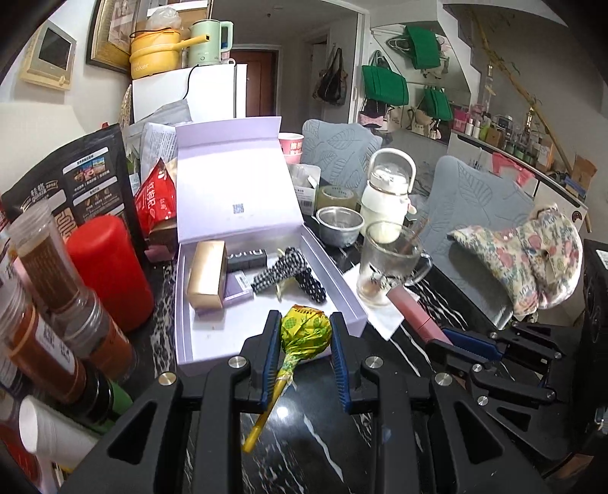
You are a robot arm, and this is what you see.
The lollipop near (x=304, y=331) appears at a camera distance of 4 inches.
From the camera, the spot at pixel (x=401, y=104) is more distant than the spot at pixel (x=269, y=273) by 49 inches.
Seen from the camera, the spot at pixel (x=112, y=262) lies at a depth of 8 inches.
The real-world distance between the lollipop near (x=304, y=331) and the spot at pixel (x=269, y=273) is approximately 10 inches.
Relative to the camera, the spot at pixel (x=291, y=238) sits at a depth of 17 inches.
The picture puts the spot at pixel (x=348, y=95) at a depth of 67 inches.
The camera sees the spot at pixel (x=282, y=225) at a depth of 16 inches.
